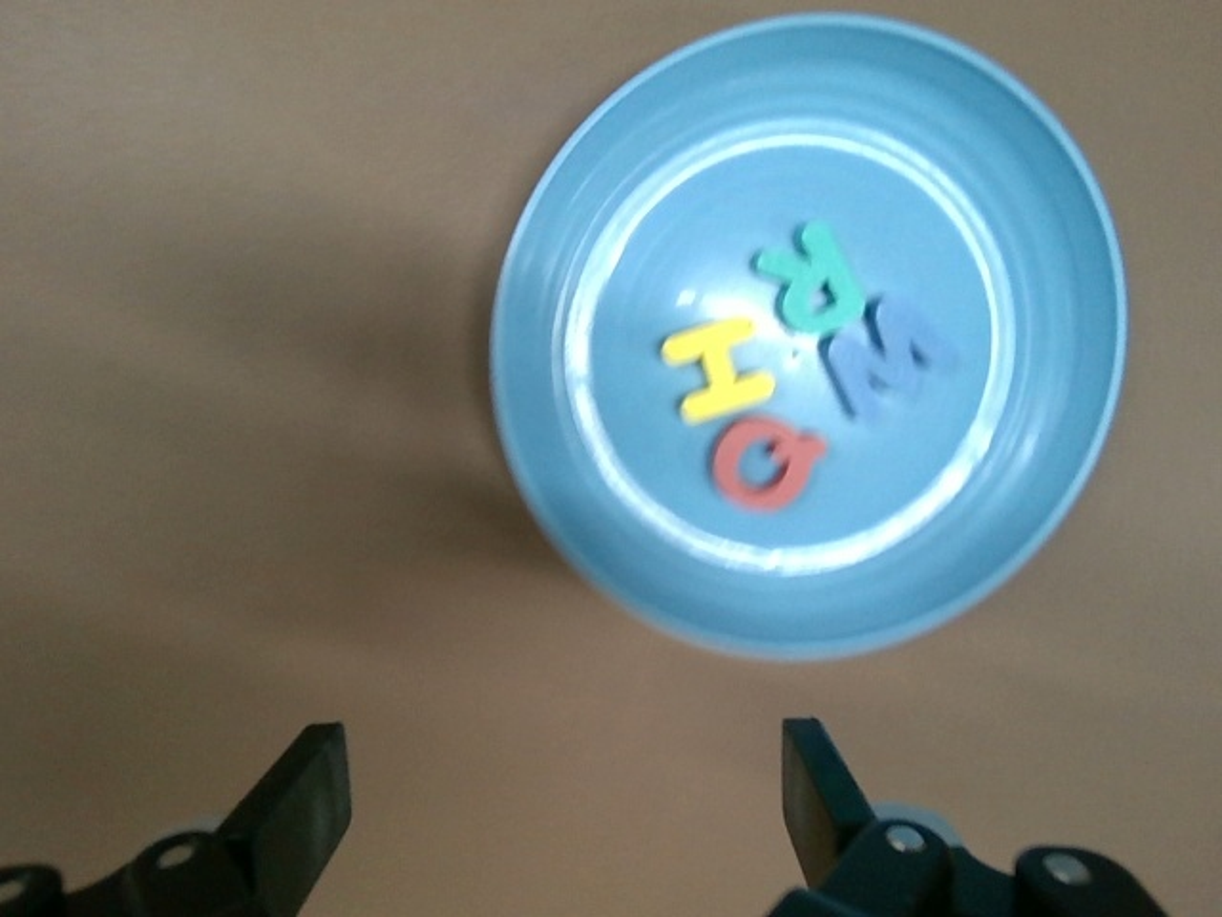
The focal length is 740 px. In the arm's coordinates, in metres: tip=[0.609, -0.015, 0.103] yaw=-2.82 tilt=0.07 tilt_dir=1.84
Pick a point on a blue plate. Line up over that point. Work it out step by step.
Blue plate: pixel (808, 323)
Going straight down, the gripper lands at: (583, 574)
Offset right in the image: about 0.075 m
Offset up in the image: about 0.087 m
Image right, in the arm's axes = (cos(yaw), sin(yaw)) = (cos(-2.82), sin(-2.82)) = (-0.949, -0.316)
Image up, in the arm's axes = (-sin(yaw), cos(yaw)) = (0.316, -0.949)
Move = offset right * image right + offset up * image up = 0.075 * (-0.949, -0.316) + 0.087 * (0.316, -0.949) = (-0.044, -0.106) m
New position = tip + move = (0.609, -0.015) + (-0.044, -0.106) = (0.565, -0.121) m
Length of the move = sqrt((-0.044)^2 + (-0.106)^2) = 0.115 m
Lined up to begin with (within 0.02 m)? 0.115 >= 0.02, so no
